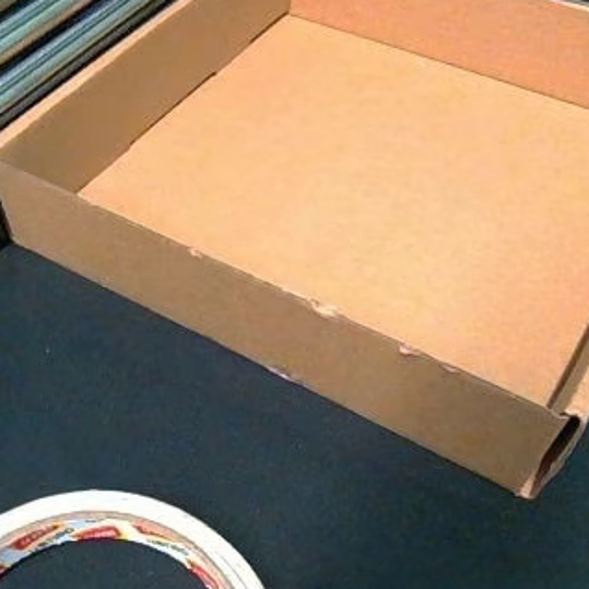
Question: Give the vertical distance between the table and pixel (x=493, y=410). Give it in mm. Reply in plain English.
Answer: Measured up from the table, pixel (x=493, y=410) is at 30 millimetres.

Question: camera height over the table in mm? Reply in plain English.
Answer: The camera is 183 millimetres above the table.

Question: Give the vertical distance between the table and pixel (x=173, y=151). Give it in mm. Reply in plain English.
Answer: Relative to the table, the height of pixel (x=173, y=151) is 0 millimetres.

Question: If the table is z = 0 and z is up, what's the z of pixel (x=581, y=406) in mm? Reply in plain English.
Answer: Relative to the table, the height of pixel (x=581, y=406) is 41 millimetres.

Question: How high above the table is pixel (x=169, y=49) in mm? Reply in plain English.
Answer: Relative to the table, the height of pixel (x=169, y=49) is 28 millimetres.

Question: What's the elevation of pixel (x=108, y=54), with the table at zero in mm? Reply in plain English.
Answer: Measured up from the table, pixel (x=108, y=54) is at 40 millimetres.

